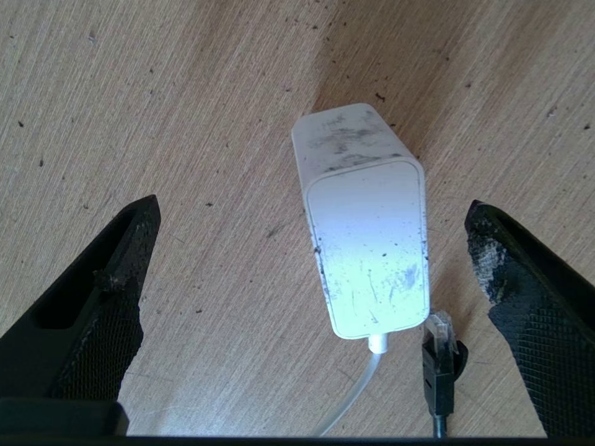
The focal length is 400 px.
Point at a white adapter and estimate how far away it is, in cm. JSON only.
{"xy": [369, 241], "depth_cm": 9.8}
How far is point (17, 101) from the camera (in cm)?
14.7
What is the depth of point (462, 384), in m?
0.170
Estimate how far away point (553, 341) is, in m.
0.080
